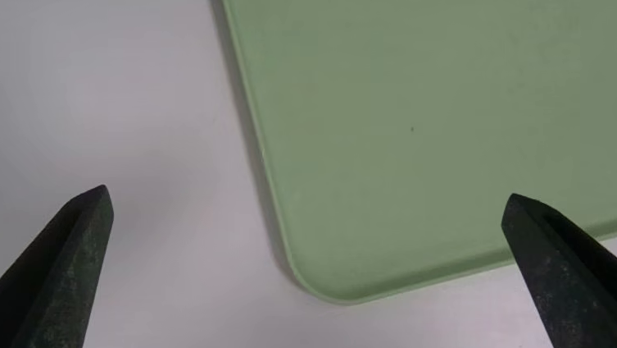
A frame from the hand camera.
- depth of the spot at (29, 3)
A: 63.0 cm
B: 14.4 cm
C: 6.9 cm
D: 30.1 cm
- D
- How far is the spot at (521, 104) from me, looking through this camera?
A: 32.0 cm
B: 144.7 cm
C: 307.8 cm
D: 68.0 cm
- A
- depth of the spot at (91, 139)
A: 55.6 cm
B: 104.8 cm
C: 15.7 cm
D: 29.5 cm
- D
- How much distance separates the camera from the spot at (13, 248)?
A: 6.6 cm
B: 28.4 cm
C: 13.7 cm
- B
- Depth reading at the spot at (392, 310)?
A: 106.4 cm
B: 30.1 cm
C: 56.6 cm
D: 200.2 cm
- B
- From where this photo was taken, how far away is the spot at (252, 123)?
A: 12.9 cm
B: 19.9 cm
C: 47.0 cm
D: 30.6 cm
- D
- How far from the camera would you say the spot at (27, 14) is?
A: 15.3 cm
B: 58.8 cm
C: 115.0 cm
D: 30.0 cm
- D
